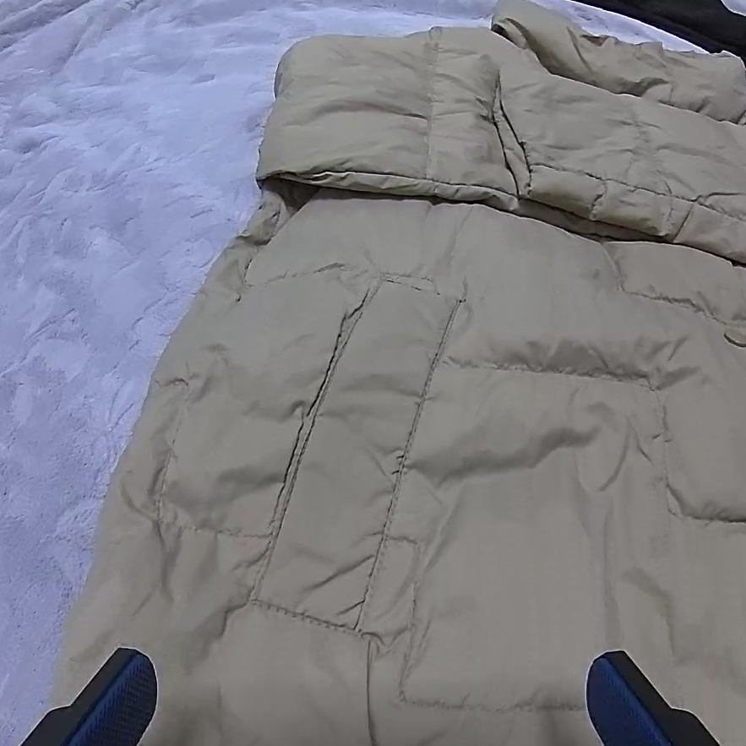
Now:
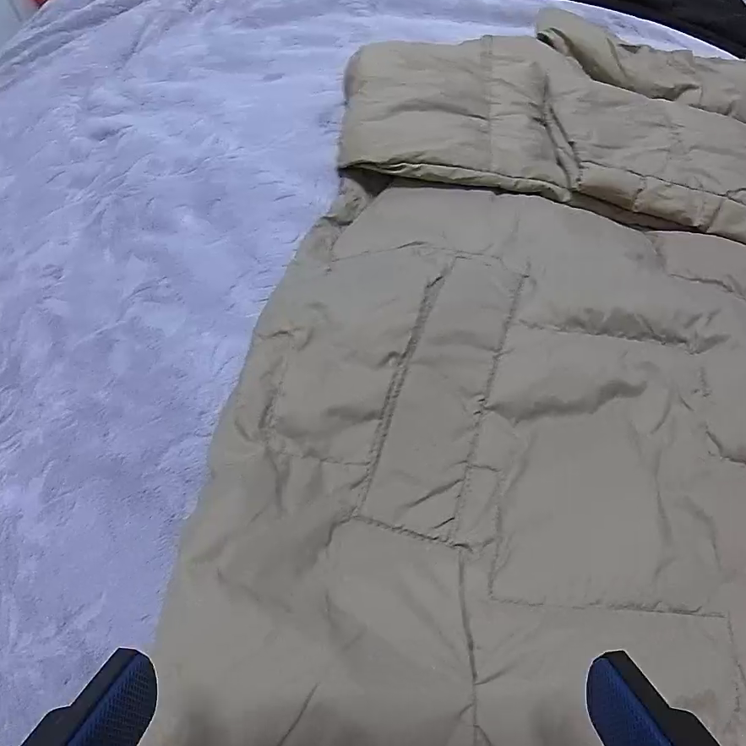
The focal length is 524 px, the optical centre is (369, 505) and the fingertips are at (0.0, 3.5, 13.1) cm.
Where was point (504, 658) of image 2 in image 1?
out of view
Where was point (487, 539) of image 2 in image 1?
[400, 627]
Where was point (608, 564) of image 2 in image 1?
[542, 656]
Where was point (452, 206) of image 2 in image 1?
[381, 220]
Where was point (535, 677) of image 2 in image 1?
out of view
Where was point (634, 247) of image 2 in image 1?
[591, 263]
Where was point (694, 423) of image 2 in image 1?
[651, 476]
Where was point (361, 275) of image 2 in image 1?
[272, 306]
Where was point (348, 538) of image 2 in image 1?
[243, 627]
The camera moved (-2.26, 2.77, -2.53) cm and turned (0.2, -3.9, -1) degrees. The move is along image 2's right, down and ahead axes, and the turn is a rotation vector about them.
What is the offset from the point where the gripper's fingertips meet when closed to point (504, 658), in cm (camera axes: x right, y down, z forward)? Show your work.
In image 1: out of view, so can't triangulate
Depth by eye ≈ 16.2 cm
Right of the camera ≈ 4.4 cm
Down from the camera ≈ 5.0 cm
Offset = (right, down, depth) - fingertips = (4.4, 5.0, 16.2) - (0.0, 3.5, 13.1) = (4.4, 1.5, 3.1) cm
Between the fingers? no
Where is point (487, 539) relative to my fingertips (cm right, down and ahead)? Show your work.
In image 1: (400, 627)
Lens distortion: small
Corrected for the turn = (400, 627) rotated by (-0.2, 3.9, 1) degrees = (434, 631)
Shift in y = 631 - 539 = 92 px
Pixels from centre = 631 - 505 = 126 px
Depth = (focal length · move down - pixels from centre · move ahead) / shift = (524 · 2.77 - 126 · (-2.53)) / 92 = (1451.48 - (-318.78)) / 92 = 1770.26 / 92 = 19.2 cm
Right of the camera = (x - centre x) · depth / focal length = (487 - 369) · 19.2 / 524 = 4.3 cm
Down from the camera = (y - centre y) · depth / focal length = (539 - 505) · 19.2 / 524 = 1.2 cm
Offset = (right, down, depth) - fingertips = (4.3, 1.2, 19.2) - (0.0, 3.5, 13.1) = (4.3, -2.3, 6.1) cm
Between the fingers? no
